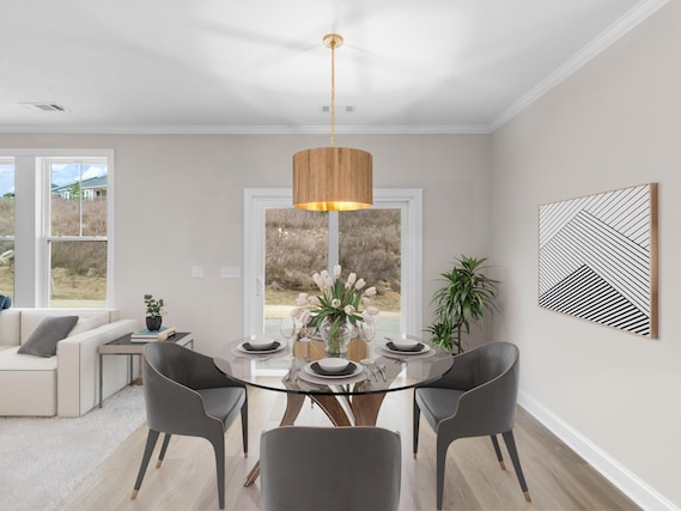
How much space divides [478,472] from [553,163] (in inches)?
83.7

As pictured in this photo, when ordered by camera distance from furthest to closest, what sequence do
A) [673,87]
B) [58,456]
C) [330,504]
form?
[58,456]
[673,87]
[330,504]

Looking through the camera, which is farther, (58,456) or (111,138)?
(111,138)

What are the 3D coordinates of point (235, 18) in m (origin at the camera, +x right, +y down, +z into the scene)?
(-0.56, -1.25, 2.23)

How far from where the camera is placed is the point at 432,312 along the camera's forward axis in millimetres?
4209

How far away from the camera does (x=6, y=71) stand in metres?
2.87

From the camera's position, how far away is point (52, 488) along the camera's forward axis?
7.50ft

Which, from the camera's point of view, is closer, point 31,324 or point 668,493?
point 668,493

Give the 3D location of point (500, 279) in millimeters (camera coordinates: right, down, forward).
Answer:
(1477, 220, 3945)

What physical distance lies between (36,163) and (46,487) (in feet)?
10.5

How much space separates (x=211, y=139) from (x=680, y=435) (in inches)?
162

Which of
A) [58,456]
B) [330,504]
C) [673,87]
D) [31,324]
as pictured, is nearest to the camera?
[330,504]

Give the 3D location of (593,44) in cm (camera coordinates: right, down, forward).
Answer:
(149, -124, 253)

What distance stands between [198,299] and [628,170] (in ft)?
11.9

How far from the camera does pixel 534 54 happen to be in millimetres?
2685

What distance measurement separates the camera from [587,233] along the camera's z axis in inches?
104

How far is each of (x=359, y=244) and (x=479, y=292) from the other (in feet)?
4.05

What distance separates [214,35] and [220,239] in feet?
7.06

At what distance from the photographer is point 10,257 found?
423 cm

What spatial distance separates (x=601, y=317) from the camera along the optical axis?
2496mm

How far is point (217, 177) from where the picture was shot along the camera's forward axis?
4.19m

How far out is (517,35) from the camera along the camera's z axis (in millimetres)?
2441

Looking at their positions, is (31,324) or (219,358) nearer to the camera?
(219,358)
